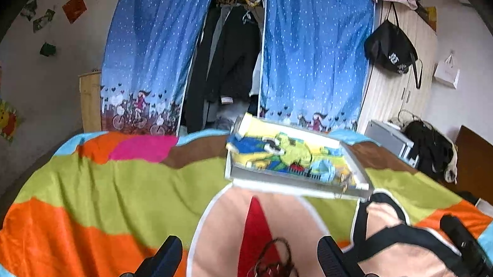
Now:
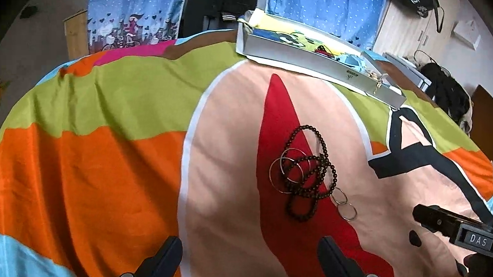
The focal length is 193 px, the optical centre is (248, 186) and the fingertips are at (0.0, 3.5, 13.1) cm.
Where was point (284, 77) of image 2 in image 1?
[261, 198]
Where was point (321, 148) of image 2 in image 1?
[288, 255]
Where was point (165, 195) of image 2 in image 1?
out of view
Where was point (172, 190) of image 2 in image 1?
out of view
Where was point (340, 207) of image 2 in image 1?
out of view
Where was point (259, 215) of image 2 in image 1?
out of view
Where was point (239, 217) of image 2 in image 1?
out of view
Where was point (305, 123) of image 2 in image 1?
[276, 236]
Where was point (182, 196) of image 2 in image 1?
out of view
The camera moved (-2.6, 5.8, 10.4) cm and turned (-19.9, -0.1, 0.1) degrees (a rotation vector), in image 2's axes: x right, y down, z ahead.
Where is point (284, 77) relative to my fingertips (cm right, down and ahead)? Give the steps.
Same point in image 1: (261, 198)
Lens distortion: too large to triangulate
Depth by eye: about 24.8 cm
Right of the camera: about 5.3 cm
Down from the camera: about -16.0 cm
From the fingertips = (right, down, depth) - fingertips = (5.3, -16.0, 24.8) - (0.0, 3.5, 13.1) = (5.3, -19.5, 11.7) cm
Between the fingers? no
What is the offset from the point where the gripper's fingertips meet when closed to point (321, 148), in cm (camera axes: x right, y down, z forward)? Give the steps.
Same point in image 1: (288, 255)
Lens distortion: too large to triangulate
Depth by eye: about 24.9 cm
Right of the camera: about 10.1 cm
Down from the camera: about -5.2 cm
From the fingertips = (right, down, depth) - fingertips = (10.1, -5.2, 24.9) - (0.0, 3.5, 13.1) = (10.1, -8.7, 11.8) cm
Between the fingers? no
